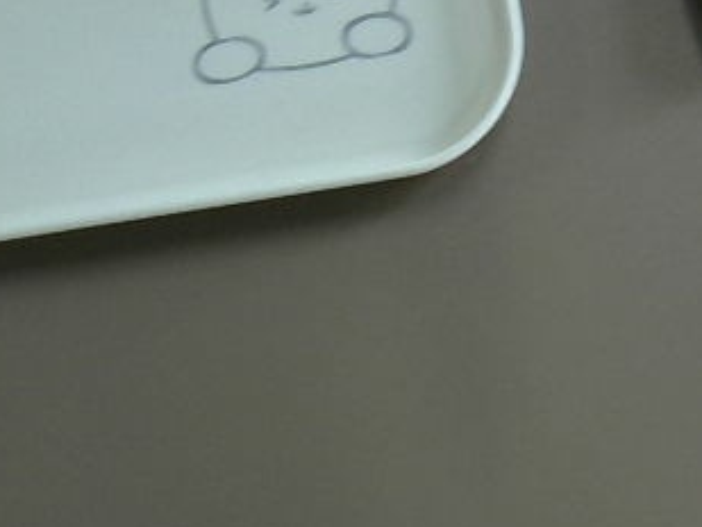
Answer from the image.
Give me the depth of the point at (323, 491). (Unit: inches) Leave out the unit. 11.3
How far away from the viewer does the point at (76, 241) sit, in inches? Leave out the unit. 12.1
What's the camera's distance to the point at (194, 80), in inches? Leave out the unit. 12.0
